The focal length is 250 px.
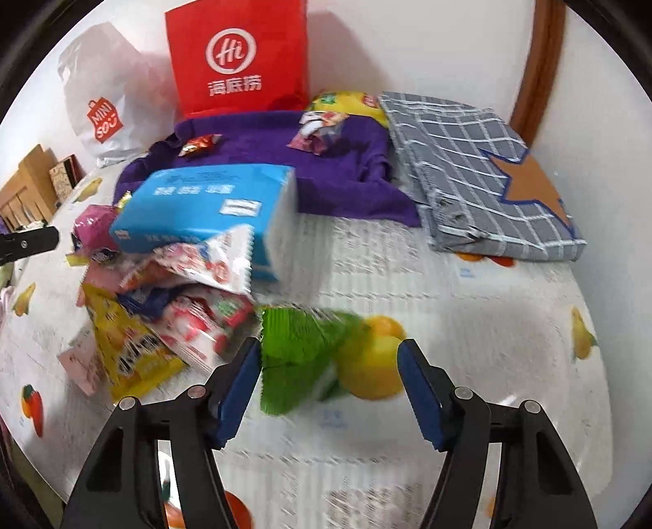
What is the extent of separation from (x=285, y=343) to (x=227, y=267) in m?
0.060

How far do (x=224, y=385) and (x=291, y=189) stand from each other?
0.166 m

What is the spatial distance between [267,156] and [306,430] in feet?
1.026

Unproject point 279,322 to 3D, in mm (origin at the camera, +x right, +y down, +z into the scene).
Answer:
(-20, 25, 107)

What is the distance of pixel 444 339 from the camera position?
0.167 m

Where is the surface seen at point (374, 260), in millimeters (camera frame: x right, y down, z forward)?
(41, -4, 210)

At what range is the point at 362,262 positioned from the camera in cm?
20.9

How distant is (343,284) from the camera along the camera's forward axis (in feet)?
0.639

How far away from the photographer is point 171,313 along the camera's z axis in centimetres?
15.1

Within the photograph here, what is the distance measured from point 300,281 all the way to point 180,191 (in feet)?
0.403

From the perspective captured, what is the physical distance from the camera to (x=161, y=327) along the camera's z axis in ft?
0.480

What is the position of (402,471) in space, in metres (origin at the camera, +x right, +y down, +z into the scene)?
(0.046, 0.125, 0.110)

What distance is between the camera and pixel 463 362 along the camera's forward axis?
15.4 cm

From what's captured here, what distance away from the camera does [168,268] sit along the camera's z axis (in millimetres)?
145

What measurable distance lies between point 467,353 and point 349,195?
0.545 ft

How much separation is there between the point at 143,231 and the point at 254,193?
0.307ft

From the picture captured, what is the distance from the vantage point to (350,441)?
0.402 feet

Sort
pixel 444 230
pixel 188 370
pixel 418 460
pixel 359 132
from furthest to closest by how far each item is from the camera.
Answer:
pixel 359 132, pixel 444 230, pixel 188 370, pixel 418 460

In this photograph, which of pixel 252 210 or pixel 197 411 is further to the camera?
pixel 252 210

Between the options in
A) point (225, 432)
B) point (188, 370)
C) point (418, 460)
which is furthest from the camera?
point (188, 370)

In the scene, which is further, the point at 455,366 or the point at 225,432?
the point at 455,366

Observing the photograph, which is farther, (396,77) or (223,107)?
(396,77)

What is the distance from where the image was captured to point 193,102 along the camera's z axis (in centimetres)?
33.1
